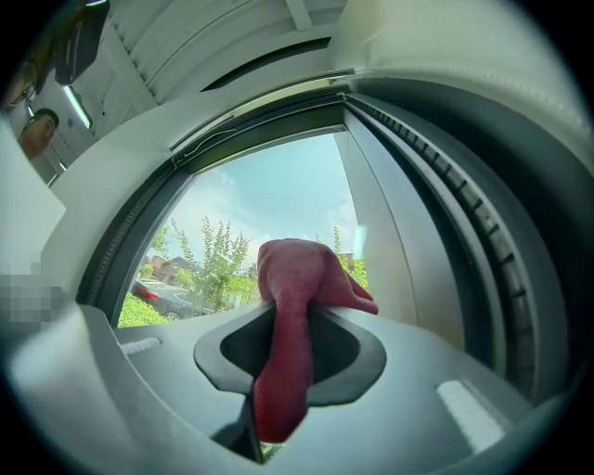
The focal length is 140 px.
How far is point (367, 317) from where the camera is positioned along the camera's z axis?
0.067 m

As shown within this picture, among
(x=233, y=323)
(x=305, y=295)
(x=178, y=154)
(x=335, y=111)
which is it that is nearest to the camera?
(x=233, y=323)

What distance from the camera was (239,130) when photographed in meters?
0.337

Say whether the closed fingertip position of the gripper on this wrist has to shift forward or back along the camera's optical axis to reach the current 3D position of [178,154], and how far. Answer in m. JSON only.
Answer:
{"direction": "forward", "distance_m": 0.325}

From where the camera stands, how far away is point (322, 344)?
76mm

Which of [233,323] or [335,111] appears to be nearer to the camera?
[233,323]

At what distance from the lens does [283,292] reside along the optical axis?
96 mm

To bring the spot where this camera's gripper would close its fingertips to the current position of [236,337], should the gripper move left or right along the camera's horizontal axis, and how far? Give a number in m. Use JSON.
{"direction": "left", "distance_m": 0.024}

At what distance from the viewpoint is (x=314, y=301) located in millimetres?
95

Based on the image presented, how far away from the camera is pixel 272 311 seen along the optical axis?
3.46 inches

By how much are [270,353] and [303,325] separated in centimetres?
3.3

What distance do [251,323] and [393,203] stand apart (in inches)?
6.12

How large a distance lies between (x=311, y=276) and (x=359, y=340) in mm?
53

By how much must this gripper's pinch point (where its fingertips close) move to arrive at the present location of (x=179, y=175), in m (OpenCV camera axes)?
(-0.487, -0.304, 0.356)

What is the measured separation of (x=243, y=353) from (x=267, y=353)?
0.029m

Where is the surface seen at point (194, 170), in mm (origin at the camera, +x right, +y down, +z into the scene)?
(-441, -280, 493)

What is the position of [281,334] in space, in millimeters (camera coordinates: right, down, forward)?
(-10, 67, 83)

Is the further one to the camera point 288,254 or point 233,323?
point 288,254

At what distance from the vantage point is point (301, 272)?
0.329ft

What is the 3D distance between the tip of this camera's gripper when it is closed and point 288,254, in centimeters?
3.8

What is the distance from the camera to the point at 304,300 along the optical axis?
93 mm

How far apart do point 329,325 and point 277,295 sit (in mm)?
43

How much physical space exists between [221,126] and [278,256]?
1.654 feet

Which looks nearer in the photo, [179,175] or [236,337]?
[236,337]

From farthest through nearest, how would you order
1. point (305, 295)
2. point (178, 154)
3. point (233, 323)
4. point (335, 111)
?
point (178, 154) → point (335, 111) → point (305, 295) → point (233, 323)

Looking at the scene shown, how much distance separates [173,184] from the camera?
437 millimetres

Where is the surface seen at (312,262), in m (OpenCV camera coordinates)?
(0.012, 0.020, 0.105)
